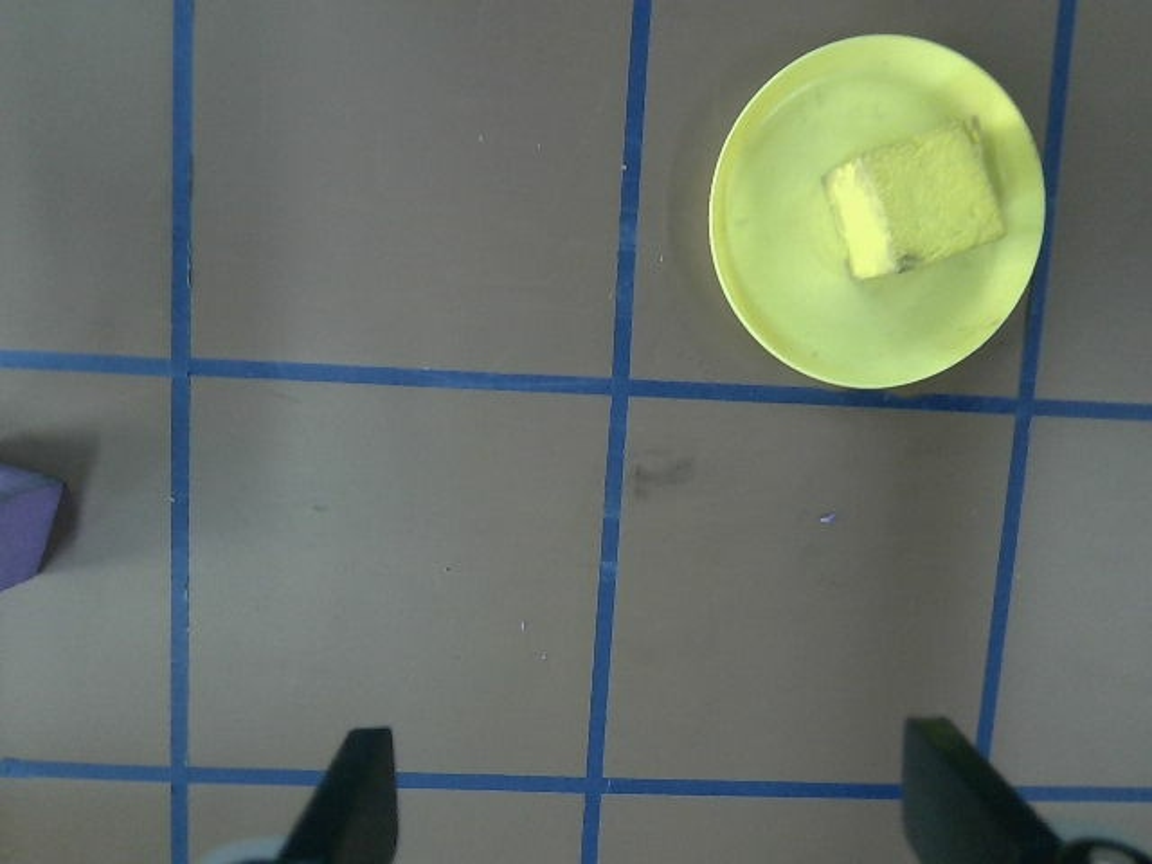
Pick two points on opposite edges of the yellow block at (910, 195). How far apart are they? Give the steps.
Actual span ≈ 6.0 cm
Edge pixels: (894, 142), (931, 261)
Apparent span = √((931 - 894)² + (261 - 142)²) = 125 px
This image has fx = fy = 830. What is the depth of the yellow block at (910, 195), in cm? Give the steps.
Distance from the camera = focal length · actual span / apparent span = 830 · 6.0 / 125 = 39.8 cm
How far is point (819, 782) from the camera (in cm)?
50.7
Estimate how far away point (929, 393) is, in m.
0.480
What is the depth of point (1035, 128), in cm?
46.3
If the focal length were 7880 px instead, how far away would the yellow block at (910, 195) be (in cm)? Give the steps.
Distance from the camera = focal length · actual span / apparent span = 7880 · 6.0 / 125 = 378.2 cm
